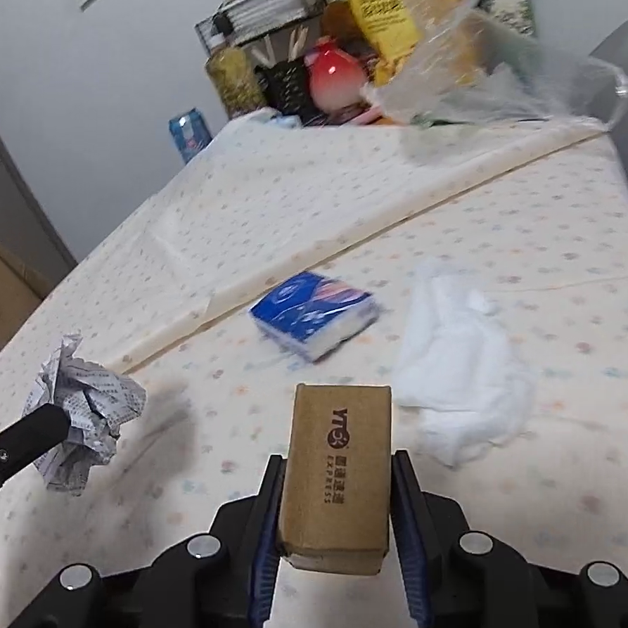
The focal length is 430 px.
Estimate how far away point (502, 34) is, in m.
0.353
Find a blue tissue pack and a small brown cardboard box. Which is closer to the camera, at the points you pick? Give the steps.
Blue tissue pack: pixel (309, 314), depth ≈ 25.0 cm
Small brown cardboard box: pixel (337, 475), depth ≈ 10.2 cm
Depths: 10.2 < 25.0
Answer: small brown cardboard box
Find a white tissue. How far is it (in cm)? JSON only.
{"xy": [458, 368], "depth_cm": 18.9}
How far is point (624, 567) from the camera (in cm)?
12.3
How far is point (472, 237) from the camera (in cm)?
29.7
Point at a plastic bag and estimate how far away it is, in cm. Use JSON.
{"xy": [450, 82], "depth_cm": 32.6}
